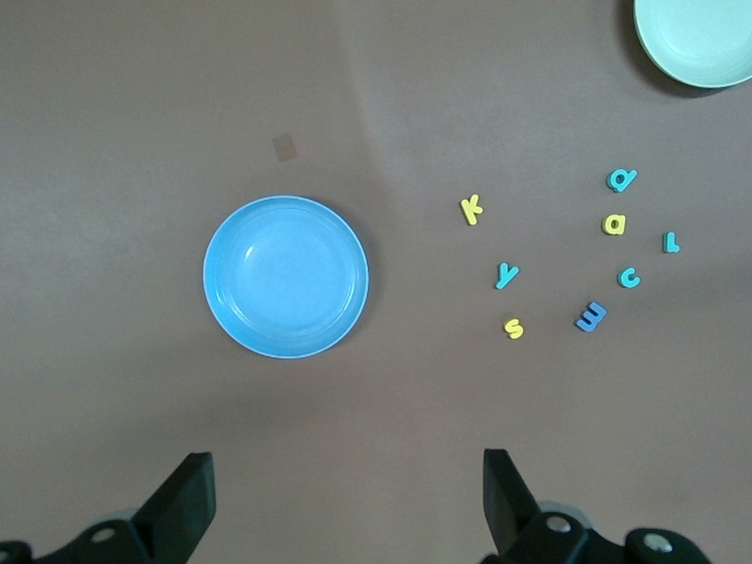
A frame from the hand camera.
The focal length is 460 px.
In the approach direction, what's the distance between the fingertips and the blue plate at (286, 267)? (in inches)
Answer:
15.9 inches
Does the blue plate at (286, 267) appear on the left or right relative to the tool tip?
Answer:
left
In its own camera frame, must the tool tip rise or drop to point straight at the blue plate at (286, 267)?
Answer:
up
